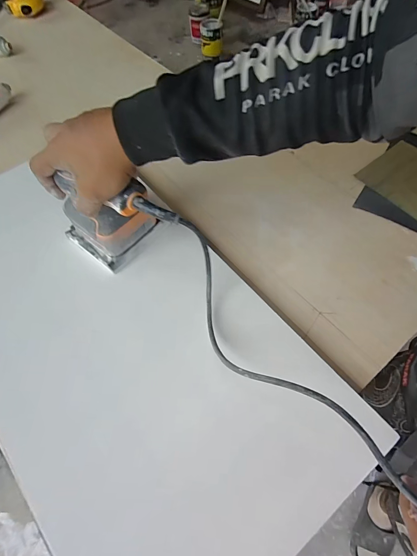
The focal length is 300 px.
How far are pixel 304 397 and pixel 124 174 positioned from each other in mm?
310

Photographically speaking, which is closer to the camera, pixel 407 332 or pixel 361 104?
pixel 361 104

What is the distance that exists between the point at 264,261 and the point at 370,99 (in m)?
0.223

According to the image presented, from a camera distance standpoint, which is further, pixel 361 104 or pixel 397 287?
pixel 397 287

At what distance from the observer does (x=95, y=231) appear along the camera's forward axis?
392 mm

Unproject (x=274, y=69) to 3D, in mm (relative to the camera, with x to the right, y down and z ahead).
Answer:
(56, -168, 266)

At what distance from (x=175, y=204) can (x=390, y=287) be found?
1.121 ft

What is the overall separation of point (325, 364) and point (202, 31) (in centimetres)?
264.3

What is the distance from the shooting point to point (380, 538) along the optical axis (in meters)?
0.822

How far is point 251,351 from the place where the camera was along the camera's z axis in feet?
1.158

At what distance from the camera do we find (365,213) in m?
0.473

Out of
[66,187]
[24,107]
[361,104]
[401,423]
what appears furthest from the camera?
[24,107]

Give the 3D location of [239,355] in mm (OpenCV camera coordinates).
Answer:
(40, 99, 354)

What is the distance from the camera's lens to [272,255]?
0.446m

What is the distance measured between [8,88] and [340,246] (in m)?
0.708

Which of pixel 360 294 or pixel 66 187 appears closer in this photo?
pixel 66 187

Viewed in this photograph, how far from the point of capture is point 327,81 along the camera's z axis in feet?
0.854

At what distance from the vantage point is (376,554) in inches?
31.81

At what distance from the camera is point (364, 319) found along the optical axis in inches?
14.90

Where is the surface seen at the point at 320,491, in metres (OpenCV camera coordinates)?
(0.117, 0.221, 0.274)

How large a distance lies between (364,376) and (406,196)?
1.034 ft

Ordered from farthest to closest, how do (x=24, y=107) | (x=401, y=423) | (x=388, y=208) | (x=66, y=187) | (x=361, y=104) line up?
(x=24, y=107) → (x=388, y=208) → (x=401, y=423) → (x=66, y=187) → (x=361, y=104)

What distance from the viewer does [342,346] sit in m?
0.362
